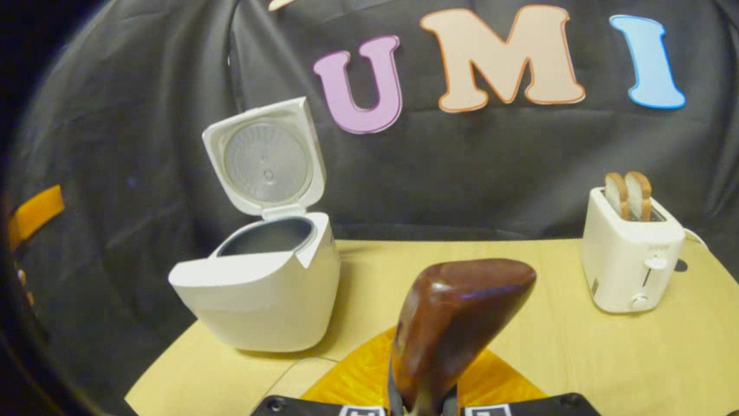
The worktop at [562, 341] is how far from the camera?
28.7 cm
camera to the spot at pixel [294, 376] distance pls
34.4 cm
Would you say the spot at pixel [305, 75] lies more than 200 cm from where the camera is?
nope
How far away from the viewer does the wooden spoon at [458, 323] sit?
6.3 cm
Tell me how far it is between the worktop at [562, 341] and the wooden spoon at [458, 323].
38.2 cm
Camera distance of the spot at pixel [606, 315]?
29.1 cm
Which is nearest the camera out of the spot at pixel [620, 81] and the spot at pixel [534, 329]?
the spot at pixel [534, 329]
